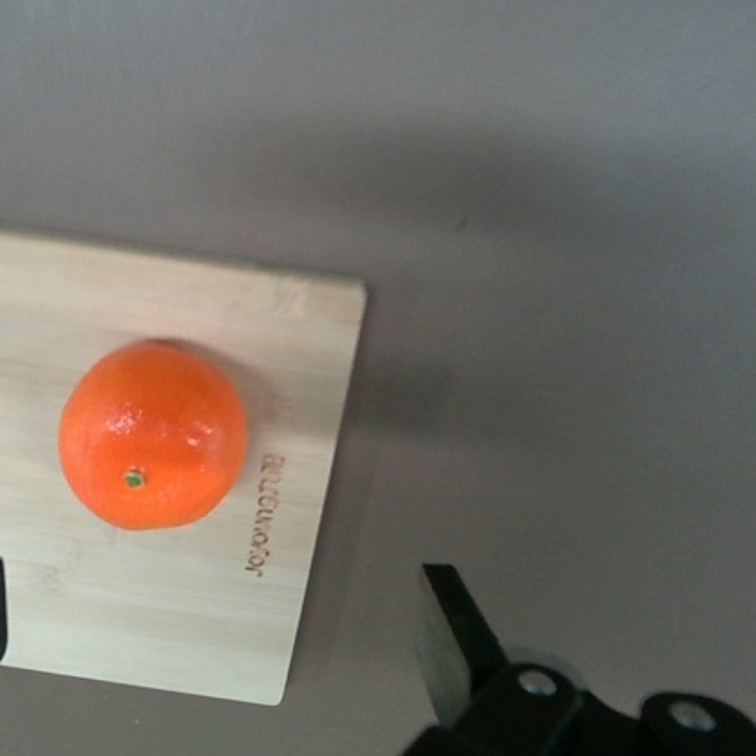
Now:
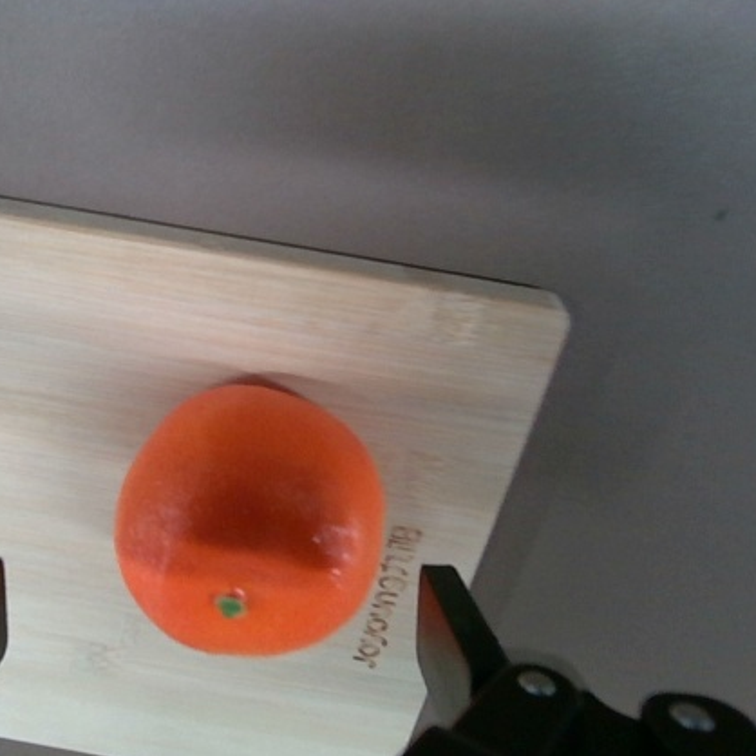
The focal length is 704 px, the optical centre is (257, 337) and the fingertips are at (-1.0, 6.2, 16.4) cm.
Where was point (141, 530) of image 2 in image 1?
[75, 434]
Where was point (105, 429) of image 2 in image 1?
[54, 385]
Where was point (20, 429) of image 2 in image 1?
out of view
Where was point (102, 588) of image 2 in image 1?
[52, 517]
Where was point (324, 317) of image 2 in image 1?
[202, 296]
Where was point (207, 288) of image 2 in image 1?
[123, 278]
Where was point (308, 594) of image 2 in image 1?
[186, 472]
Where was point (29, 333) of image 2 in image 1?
[1, 314]
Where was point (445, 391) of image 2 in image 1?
[289, 348]
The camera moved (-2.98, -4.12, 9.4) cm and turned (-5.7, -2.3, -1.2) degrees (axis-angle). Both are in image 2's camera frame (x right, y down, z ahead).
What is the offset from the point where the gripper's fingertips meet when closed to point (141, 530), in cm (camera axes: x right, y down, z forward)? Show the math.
Same point in image 1: (75, 434)
Lens distortion: small
With the camera's turn undone = (75, 434) rotated by (5.7, 2.3, 1.2) degrees = (105, 359)
Disparity in y = 359 - 530 = -171 px
Pixels from centre = 359 - 337 = 22 px
Depth = (focal length · move down - pixels from centre · move ahead) / disparity = (704 · (-4.12) - 22 · 9.4) / (-171) = (-2900.48 - 206.8) / (-171) = -3107.28 / (-171) = 18.2 cm
Right of the camera = (x - centre x) · depth / focal length = (141 - 257) · 18.2 / 704 = -3.0 cm
Down from the camera = (y - centre y) · depth / focal length = (530 - 337) · 18.2 / 704 = 5.0 cm
Offset = (right, down, depth) - fingertips = (-3.0, 5.0, 18.2) - (-1.0, 6.2, 16.4) = (-2.0, -1.2, 1.8) cm
Would the fingertips close on that exact spot? no
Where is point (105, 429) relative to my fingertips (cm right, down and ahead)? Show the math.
Same point in image 1: (54, 385)
Lens distortion: small
With the camera's turn undone = (54, 385) rotated by (5.7, 2.3, 1.2) degrees = (84, 311)
Disparity in y = 311 - 429 = -118 px
Pixels from centre = 311 - 337 = -26 px
Depth = (focal length · move down - pixels from centre · move ahead) / disparity = (704 · (-4.12) - (-26) · 9.4) / (-118) = (-2900.48 - (-244.4)) / (-118) = -2656.08 / (-118) = 22.5 cm
Right of the camera = (x - centre x) · depth / focal length = (105 - 257) · 22.5 / 704 = -4.9 cm
Down from the camera = (y - centre y) · depth / focal length = (429 - 337) · 22.5 / 704 = 2.9 cm
Offset = (right, down, depth) - fingertips = (-4.9, 2.9, 22.5) - (-1.0, 6.2, 16.4) = (-3.9, -3.3, 6.1) cm
Would the fingertips close on that exact spot? no
